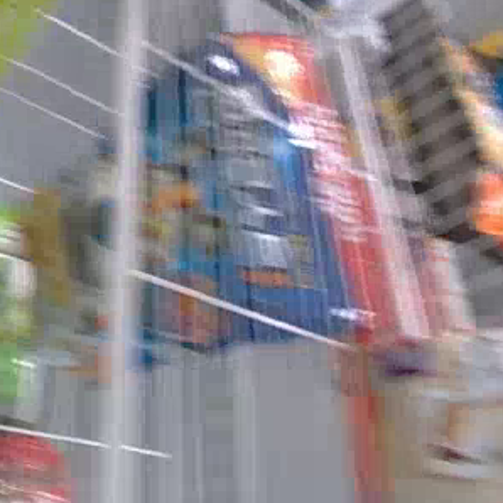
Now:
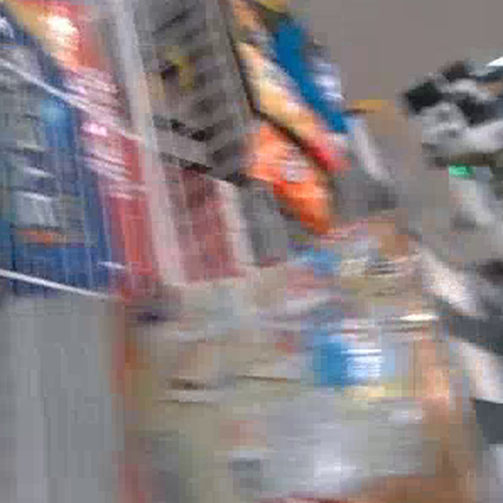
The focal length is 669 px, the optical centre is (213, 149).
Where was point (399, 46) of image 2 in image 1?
out of view
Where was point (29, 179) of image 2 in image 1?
[258, 219]
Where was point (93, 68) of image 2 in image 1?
[320, 104]
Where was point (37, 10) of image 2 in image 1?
[263, 48]
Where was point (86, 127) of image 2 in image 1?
[316, 166]
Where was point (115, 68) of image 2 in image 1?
[341, 105]
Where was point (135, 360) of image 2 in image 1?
[386, 420]
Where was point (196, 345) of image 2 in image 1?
[459, 406]
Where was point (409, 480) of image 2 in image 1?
out of view
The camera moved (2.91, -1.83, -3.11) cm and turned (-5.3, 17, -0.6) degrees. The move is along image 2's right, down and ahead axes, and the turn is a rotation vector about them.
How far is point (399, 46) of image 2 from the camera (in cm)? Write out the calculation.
In image 1: out of view, so can't triangulate
Estimated depth ≈ 238.8 cm
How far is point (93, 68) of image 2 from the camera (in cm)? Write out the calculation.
In image 1: (320, 104)
Lens distortion: small
Without the rotation = (320, 104) rotated by (5.3, -17, 0.6) degrees = (121, 41)
Parallax in x = 121 − 93 = 28 px
Pixels from centre = 121 − 213 = -92 px
Depth = (focal length × move right − pixels from centre × move ahead) ÷ parallax = (669 × 2.91 − (-92) × (-3.11)) ÷ 28 = (1946.79 − 286.12) ÷ 28 = 1660.67 ÷ 28 = 59.3 cm
